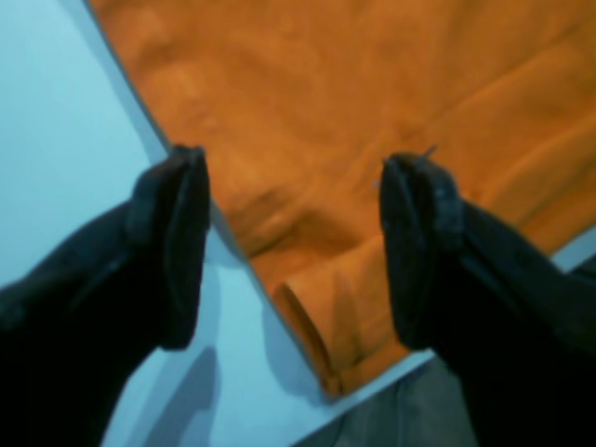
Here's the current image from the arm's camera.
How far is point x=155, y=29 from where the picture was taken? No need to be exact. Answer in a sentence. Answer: From the lens, point x=155, y=29 is about 174 mm away.
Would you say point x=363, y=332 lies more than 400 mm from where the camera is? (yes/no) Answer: no
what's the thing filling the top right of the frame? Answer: A piece of orange cloth
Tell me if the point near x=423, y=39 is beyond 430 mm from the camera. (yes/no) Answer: no
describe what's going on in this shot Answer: Two dark gripper fingers reach in from the bottom left and bottom right over a wrinkled orange cloth. The cloth lies on a pale bluish-white surface, with one corner pointing toward the bottom of the frame. A darker greenish-grey area shows past the edge of the surface at the lower right.
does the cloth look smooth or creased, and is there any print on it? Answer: It's creased with soft folds and looks plain, with no print visible.
